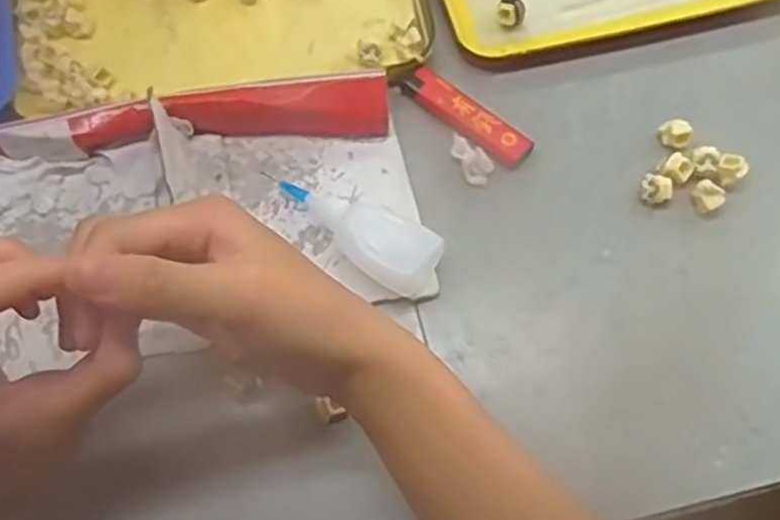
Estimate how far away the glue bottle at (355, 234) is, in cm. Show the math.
Endpoints: (277, 184), (438, 264)
Actual size ≈ 9.0 cm
Size in the image = sqrt((438 - 277)^2 + (264 - 184)^2) = 180 px
Focal length ≈ 780 px
Depth = focal length * actual size / size in the image = 780 * 9.0 / 180 = 39.0 cm
